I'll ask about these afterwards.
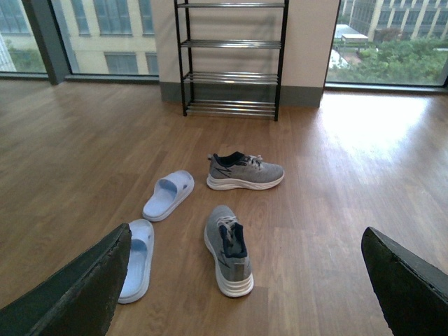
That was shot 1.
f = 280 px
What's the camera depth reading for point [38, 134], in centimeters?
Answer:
132.3 cm
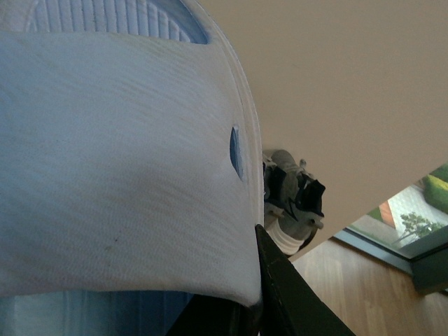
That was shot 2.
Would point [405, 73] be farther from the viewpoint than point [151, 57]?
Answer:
Yep
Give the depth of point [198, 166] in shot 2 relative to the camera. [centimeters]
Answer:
6.7 cm
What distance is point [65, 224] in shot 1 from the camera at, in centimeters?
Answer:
80.2 cm
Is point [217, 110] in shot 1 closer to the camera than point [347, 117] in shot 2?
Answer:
Nope
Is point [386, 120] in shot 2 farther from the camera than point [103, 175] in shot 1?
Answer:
Nope
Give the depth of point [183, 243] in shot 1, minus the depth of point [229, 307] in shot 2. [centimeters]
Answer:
68.6 cm
